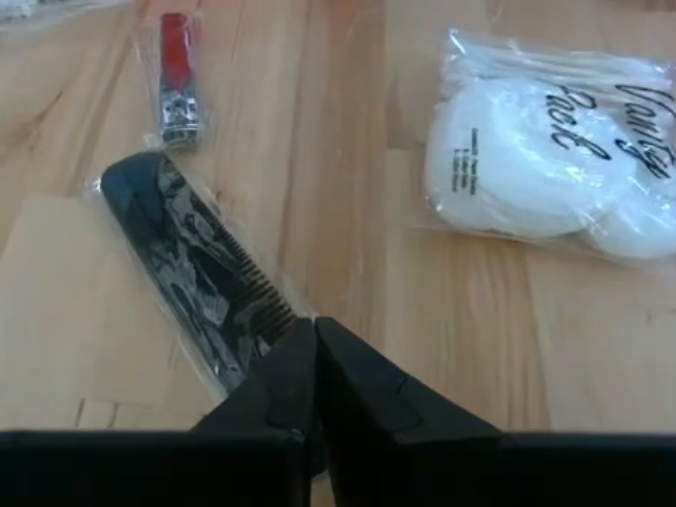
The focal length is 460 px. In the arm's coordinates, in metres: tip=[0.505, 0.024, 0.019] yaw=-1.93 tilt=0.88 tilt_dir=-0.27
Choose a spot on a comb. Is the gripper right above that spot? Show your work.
Comb: at (233, 310)
Where the gripper would land: (322, 369)
Gap right in the image: about -0.027 m
Gap up in the image: about 0.017 m
Image right, in the arm's axes = (cos(yaw), sin(yaw)) = (cos(-1.93), sin(-1.93)) = (-0.352, -0.936)
Image up, in the arm's axes = (-sin(yaw), cos(yaw)) = (0.936, -0.352)
Move = gap right * image right + gap up * image up = -0.027 * (-0.352, -0.936) + 0.017 * (0.936, -0.352) = (0.025, 0.019) m
Goal = tip + move = (0.505, 0.024) + (0.025, 0.019) = (0.530, 0.043) m
Distance to move = sqrt(0.025^2 + 0.019^2) = 0.031 m
Lined up (within 0.02 m)? 0.031 >= 0.02, so no
